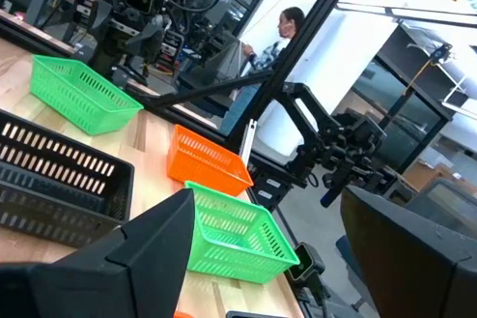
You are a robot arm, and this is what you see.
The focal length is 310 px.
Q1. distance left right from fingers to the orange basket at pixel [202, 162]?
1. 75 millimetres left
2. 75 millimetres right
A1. 1

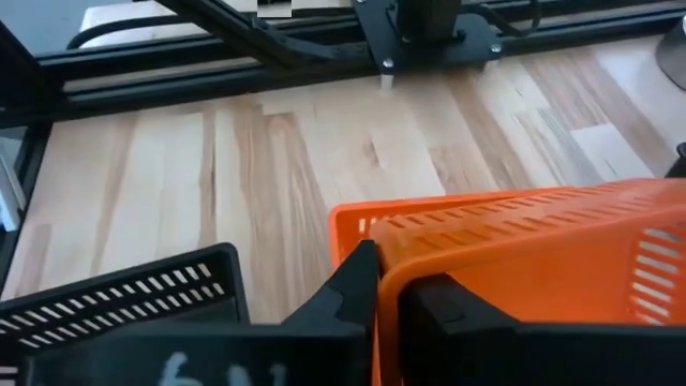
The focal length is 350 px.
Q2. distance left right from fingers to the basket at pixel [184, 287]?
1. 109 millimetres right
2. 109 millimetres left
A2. 2

